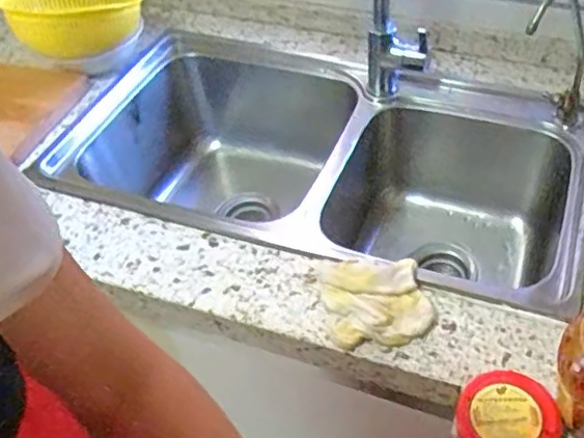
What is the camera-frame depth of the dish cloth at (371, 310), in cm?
67.6
